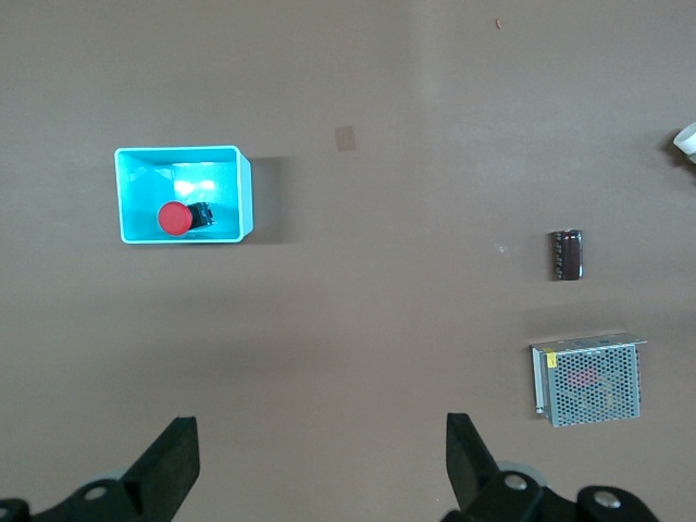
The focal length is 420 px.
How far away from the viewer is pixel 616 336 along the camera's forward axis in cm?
54.7

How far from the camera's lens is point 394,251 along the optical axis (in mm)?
549

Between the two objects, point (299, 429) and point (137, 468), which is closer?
point (137, 468)

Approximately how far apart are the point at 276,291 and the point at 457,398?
0.283 m

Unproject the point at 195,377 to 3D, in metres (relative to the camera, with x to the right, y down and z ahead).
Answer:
(-0.216, 0.155, 0.579)

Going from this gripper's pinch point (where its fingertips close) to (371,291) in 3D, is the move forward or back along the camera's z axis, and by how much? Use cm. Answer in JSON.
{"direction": "forward", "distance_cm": 39.2}

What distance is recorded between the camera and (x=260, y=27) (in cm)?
52.0

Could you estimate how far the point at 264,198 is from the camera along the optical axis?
1.792 ft

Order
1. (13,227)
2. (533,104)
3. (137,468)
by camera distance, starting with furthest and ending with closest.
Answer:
(13,227)
(533,104)
(137,468)

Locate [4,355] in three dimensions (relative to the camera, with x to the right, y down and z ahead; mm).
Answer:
(-484, 125, 584)

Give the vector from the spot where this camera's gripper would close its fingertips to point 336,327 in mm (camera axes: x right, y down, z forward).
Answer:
(-9, 21, 400)

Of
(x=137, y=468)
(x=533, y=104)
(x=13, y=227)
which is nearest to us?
(x=137, y=468)

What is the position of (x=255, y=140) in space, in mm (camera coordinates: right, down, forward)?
(-123, -160, 538)

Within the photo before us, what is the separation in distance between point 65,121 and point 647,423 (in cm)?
87.1

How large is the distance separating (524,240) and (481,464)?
47.4cm

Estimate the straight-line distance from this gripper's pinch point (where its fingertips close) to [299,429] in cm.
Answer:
45.4

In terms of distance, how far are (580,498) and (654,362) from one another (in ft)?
1.895

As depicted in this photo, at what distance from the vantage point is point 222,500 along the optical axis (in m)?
0.600

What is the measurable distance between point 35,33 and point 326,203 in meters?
0.426

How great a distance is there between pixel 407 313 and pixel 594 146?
1.038ft

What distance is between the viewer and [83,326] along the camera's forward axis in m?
0.576

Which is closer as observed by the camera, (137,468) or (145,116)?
(137,468)

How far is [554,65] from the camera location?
20.27 inches

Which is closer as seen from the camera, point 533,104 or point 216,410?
point 533,104

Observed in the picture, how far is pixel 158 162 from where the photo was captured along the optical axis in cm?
52.7

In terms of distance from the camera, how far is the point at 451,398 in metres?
0.571

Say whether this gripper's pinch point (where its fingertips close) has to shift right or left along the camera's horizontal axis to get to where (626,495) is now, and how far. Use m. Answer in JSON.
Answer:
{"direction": "right", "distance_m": 0.073}
